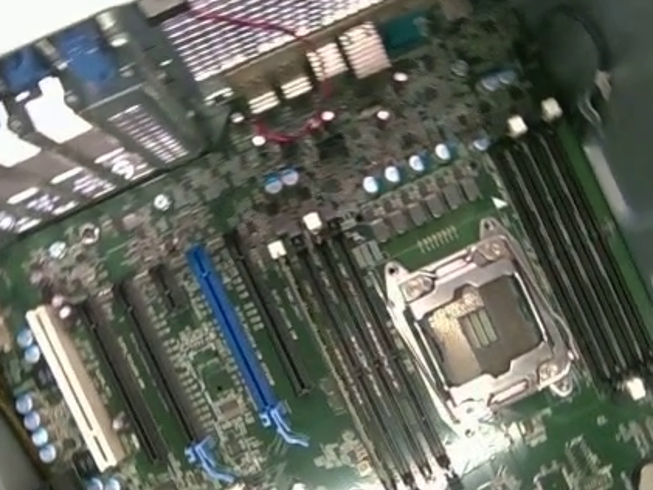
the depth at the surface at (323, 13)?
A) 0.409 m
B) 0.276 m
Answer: B
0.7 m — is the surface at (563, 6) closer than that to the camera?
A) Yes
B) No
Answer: A
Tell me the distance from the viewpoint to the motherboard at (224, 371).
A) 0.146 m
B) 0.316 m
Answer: B
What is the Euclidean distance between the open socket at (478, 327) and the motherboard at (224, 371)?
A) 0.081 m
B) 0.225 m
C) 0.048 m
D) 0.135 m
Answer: D
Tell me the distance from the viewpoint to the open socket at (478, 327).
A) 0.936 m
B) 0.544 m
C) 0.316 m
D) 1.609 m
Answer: C
